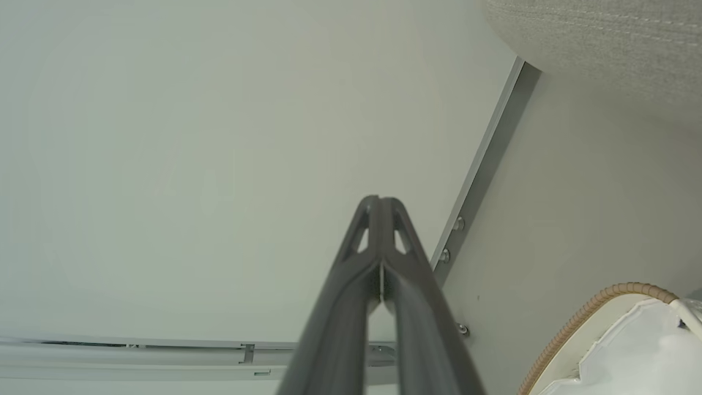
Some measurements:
the point at (671, 55) distance from lens = 7 inches
spatial distance the point at (23, 222) to the point at (241, 181) = 18 inches
depth reading for the point at (23, 222) = 29 inches
camera-to-point at (241, 181) distance = 30 inches
Distance (the point at (61, 142), the point at (617, 326)) = 36 inches
estimated depth of the point at (367, 157) = 30 inches
camera-to-point at (617, 326) distance = 15 inches
